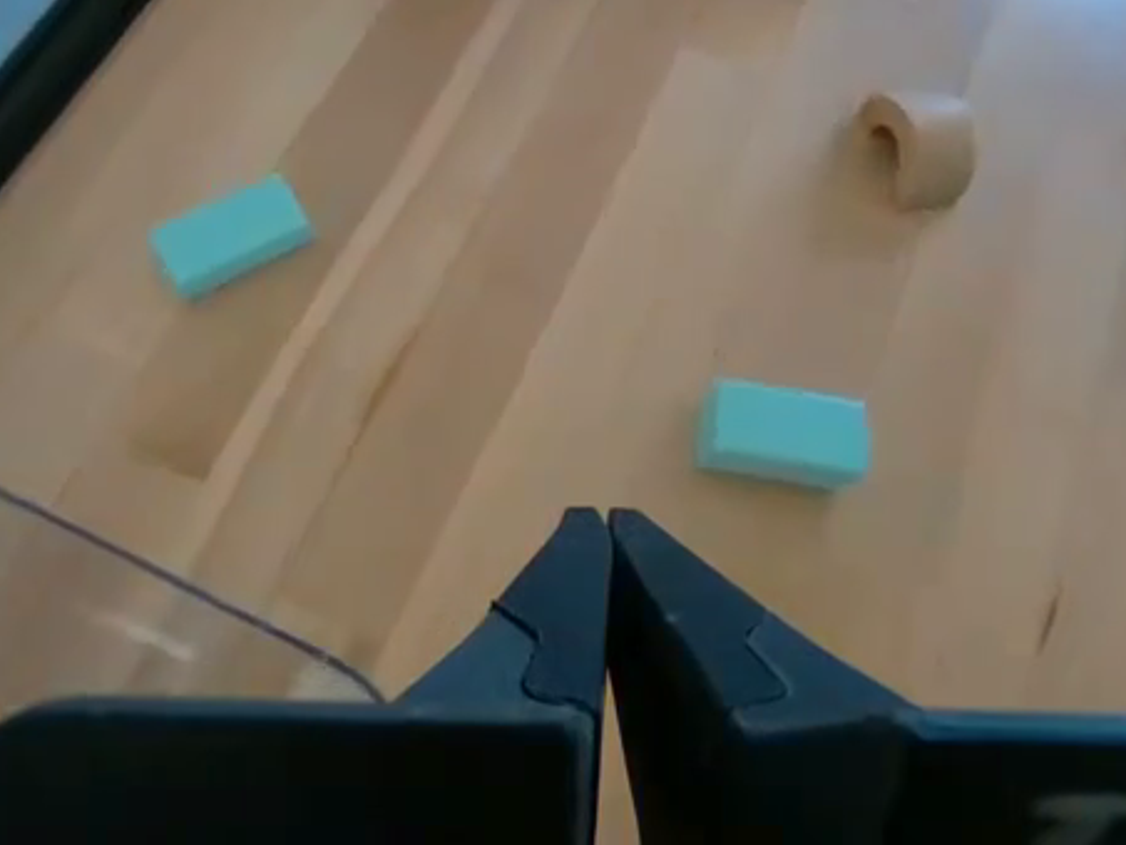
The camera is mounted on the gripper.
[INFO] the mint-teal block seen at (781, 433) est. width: 3.7cm
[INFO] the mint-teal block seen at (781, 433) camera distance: 31.3cm
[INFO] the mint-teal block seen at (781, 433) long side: 6.5cm
